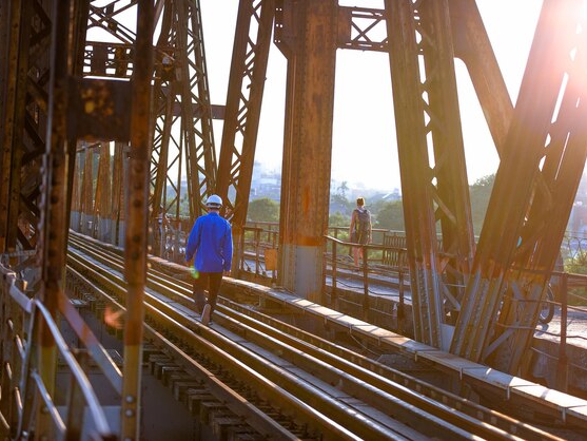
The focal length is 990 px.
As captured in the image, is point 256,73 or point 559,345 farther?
point 256,73

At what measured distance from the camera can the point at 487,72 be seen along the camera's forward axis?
10404mm

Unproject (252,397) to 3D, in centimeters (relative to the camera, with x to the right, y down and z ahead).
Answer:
(-38, 163, 919)

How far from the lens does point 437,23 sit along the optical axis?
33.8 ft

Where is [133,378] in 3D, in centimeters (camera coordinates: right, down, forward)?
(-71, 70, 442)

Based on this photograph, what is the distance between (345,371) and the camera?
988 cm

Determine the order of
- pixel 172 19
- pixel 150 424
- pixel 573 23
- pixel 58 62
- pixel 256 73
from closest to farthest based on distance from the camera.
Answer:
pixel 58 62 → pixel 573 23 → pixel 150 424 → pixel 256 73 → pixel 172 19

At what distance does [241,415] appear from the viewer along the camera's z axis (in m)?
8.41

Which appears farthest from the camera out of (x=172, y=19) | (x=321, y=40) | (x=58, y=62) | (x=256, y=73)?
(x=172, y=19)

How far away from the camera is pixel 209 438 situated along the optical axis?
29.6ft

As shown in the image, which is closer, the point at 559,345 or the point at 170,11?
the point at 559,345

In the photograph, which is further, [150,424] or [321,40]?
[321,40]

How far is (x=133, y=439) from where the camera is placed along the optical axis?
4.50 m

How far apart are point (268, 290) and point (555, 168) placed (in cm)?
745

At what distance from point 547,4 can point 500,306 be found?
9.50 feet

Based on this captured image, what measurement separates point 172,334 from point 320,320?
78.1 inches

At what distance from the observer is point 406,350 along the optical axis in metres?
10.4

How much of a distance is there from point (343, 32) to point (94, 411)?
12.3 metres

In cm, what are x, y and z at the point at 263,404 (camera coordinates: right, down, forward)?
(-26, 164, 884)

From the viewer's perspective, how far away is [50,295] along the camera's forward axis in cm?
501

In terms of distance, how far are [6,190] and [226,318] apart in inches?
196

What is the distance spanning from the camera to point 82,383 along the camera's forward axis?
3.79 m

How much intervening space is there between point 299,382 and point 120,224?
2275cm
